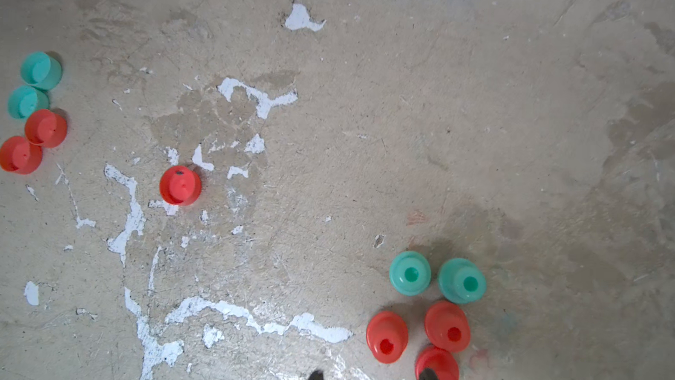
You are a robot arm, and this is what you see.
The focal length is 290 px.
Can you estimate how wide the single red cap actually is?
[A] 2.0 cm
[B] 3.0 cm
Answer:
[B] 3.0 cm
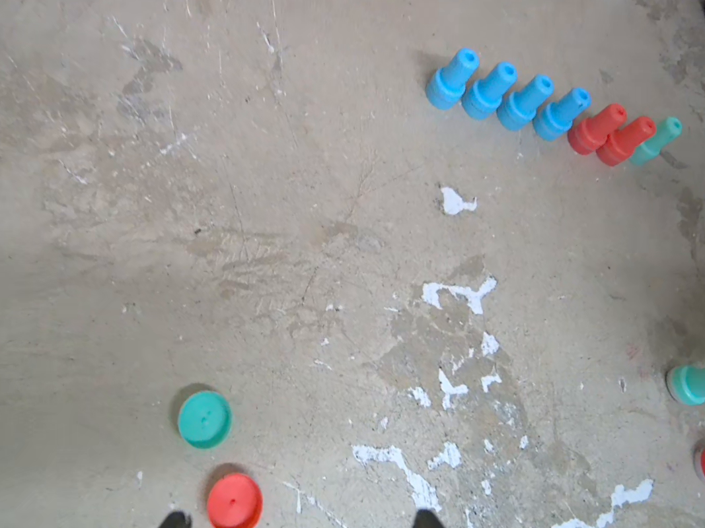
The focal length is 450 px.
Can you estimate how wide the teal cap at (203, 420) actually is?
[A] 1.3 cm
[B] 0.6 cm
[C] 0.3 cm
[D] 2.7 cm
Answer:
[D] 2.7 cm
